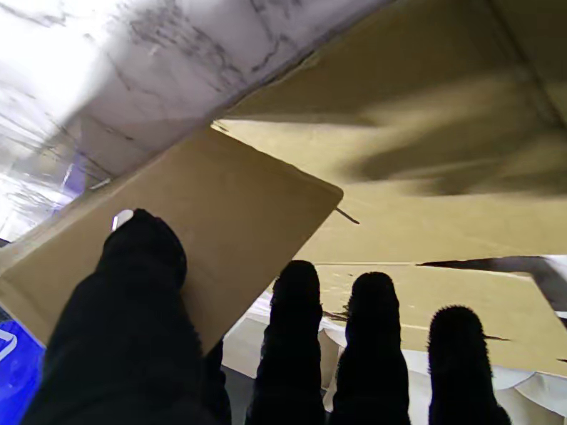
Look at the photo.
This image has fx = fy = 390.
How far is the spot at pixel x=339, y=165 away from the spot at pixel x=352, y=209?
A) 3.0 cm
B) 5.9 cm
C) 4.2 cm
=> C)
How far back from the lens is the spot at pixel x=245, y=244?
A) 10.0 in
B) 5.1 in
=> B)
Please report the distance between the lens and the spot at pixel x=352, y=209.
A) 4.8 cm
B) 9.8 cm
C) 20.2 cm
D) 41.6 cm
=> C)
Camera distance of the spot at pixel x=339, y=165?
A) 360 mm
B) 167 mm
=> B)
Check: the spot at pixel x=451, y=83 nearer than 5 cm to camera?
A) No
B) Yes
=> A)
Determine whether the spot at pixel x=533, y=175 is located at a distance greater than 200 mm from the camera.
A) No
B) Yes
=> A)
